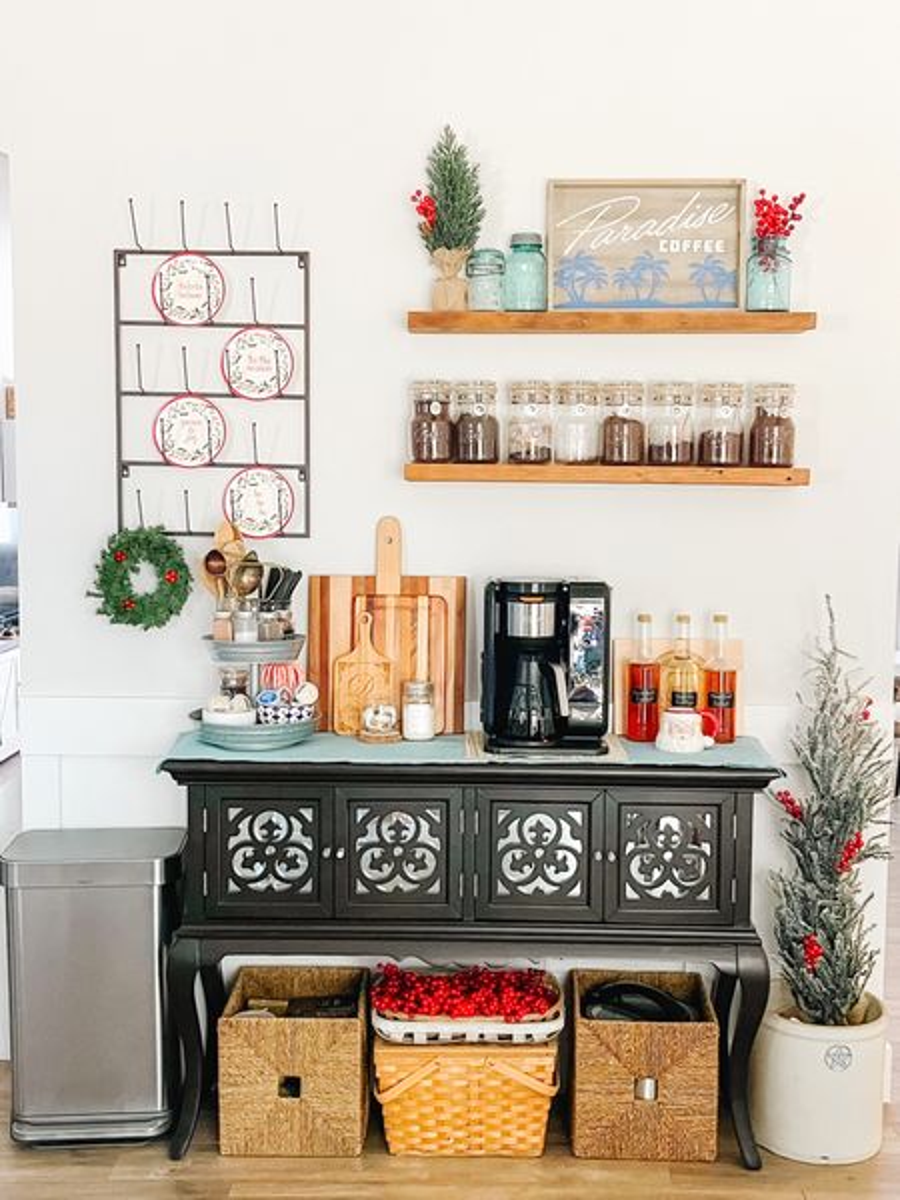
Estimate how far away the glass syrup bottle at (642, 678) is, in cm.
331.4
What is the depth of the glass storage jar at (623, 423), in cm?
327.5
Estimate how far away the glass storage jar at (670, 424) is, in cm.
327.5
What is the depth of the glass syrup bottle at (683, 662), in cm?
329.1
